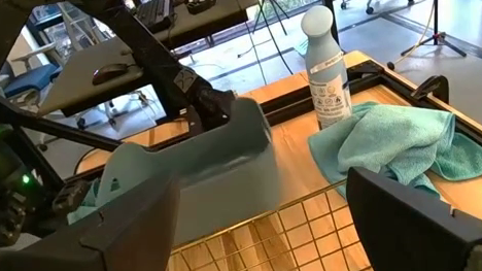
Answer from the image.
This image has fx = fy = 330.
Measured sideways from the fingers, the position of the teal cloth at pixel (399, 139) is 21.5 cm to the right.
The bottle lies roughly 41.8 cm from the fingertips.
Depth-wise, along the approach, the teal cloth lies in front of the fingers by 32.9 cm.
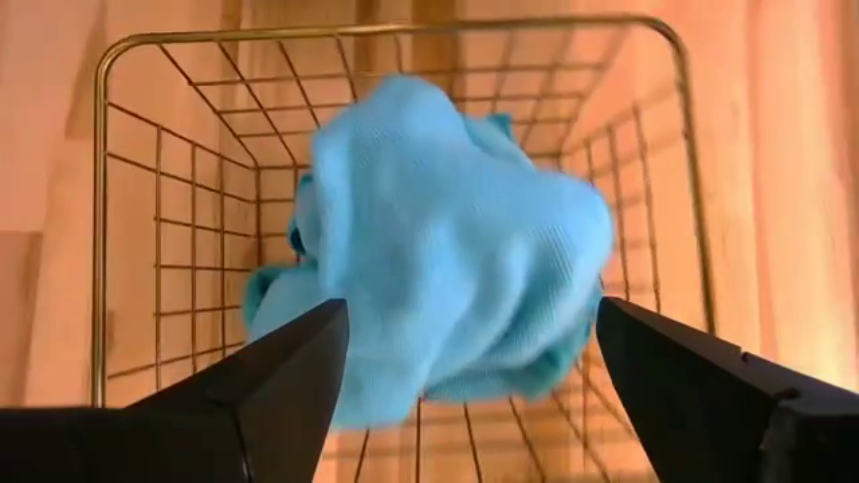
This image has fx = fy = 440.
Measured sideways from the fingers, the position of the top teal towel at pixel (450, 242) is 0.6 cm to the left.
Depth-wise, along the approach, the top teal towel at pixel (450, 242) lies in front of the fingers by 5.8 cm.
